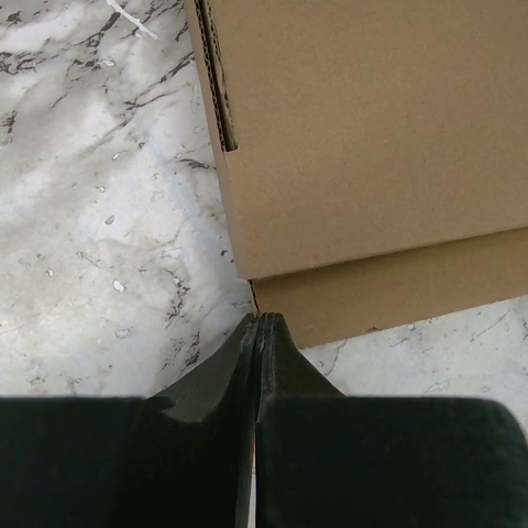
Suppose I mirror this picture across its vertical axis. Would the narrower ready-made brown box at (424, 156) then appear on the left or right?
Left.
Going by the picture, should the narrower ready-made brown box at (424, 156) be shifted right or left to make it less off-centre?
Left.
